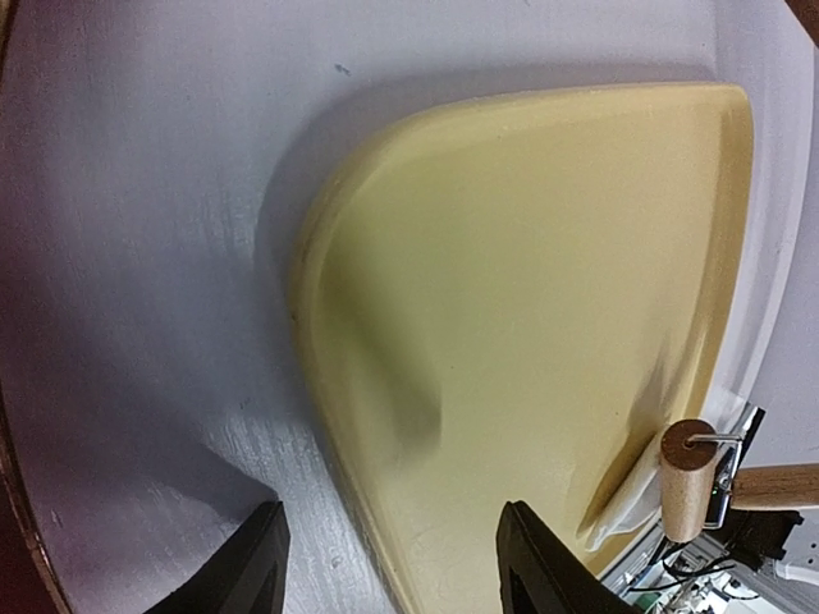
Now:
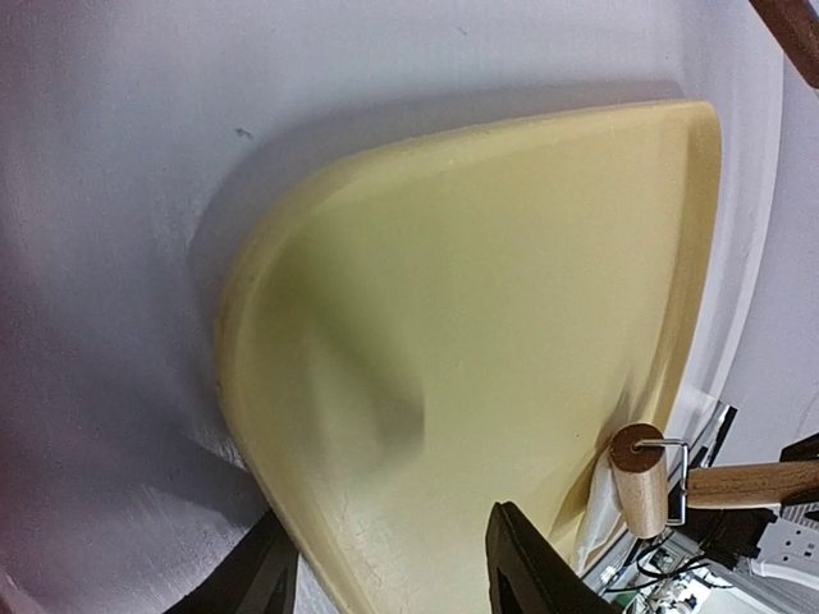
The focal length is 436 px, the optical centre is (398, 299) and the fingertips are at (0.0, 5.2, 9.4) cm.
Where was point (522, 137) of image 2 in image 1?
[574, 105]
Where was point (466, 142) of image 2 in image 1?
[521, 107]
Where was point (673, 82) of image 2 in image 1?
[707, 67]
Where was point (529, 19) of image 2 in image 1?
out of view
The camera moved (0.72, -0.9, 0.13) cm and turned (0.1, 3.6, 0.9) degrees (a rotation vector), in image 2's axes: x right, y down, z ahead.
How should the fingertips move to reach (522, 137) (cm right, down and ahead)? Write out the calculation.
Match in image 1: (574, 105)
Lens distortion: too large to triangulate
Depth by eye ≈ 9.6 cm
Right of the camera ≈ 2.9 cm
Down from the camera ≈ -3.8 cm
From the fingertips = (right, down, depth) - fingertips = (2.9, -3.8, 9.6) - (0.0, 5.2, 9.4) = (2.9, -9.0, 0.2) cm
Between the fingers? no
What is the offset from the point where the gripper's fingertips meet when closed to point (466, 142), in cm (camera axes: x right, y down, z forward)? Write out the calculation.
Match in image 1: (521, 107)
Lens distortion: too large to triangulate
Depth by eye ≈ 8.6 cm
Right of the camera ≈ 1.4 cm
Down from the camera ≈ -3.3 cm
From the fingertips = (right, down, depth) - fingertips = (1.4, -3.3, 8.6) - (0.0, 5.2, 9.4) = (1.4, -8.5, -0.8) cm
Between the fingers? no
